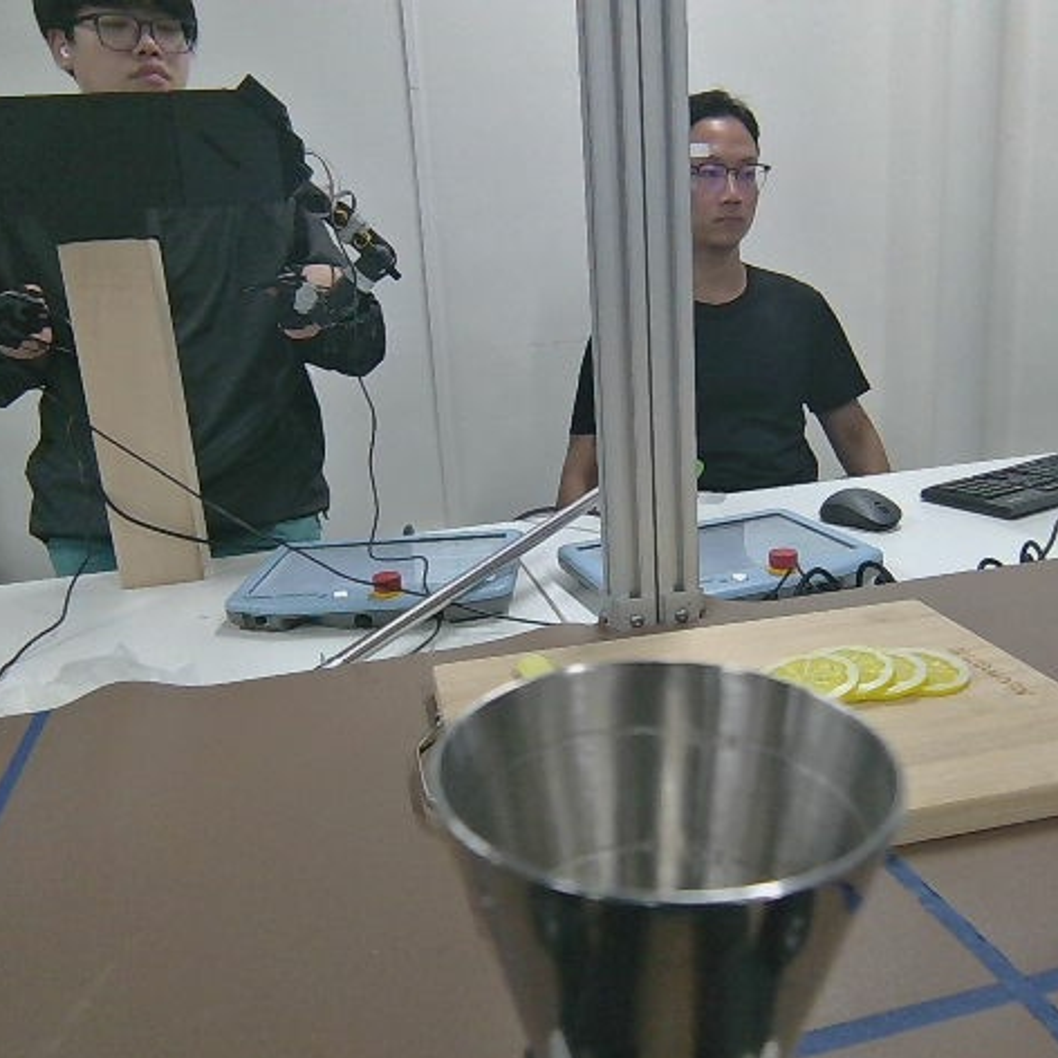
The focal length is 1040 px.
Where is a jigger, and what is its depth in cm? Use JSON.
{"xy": [669, 830], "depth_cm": 15.9}
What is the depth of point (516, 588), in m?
1.15
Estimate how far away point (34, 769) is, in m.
0.58
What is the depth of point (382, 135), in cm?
239.4
